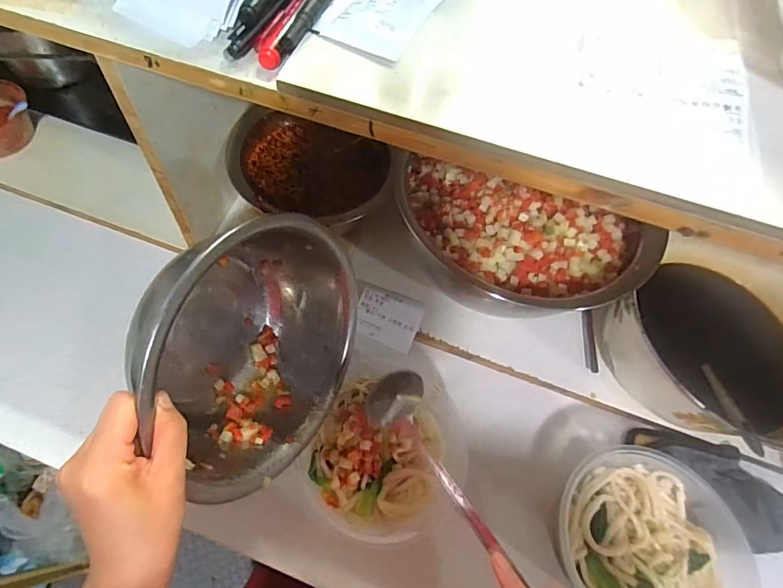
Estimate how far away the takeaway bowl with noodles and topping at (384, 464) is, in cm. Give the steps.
Endpoints: (383, 368), (383, 545)
Real size ≈ 18.4 cm
Apparent size = 545 − 368 = 177 px
Focal length ≈ 450 px
Depth = focal length × real size ÷ apparent size = 450 × 18.4 ÷ 177 = 46.8 cm
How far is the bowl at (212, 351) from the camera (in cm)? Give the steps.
Endpoints: (238, 225), (236, 500)
Real size ≈ 24.3 cm
Apparent size = √((238 − 236)² + (500 − 225)²) = 275 px
Depth = focal length × real size ÷ apparent size = 450 × 24.3 ÷ 275 = 39.8 cm
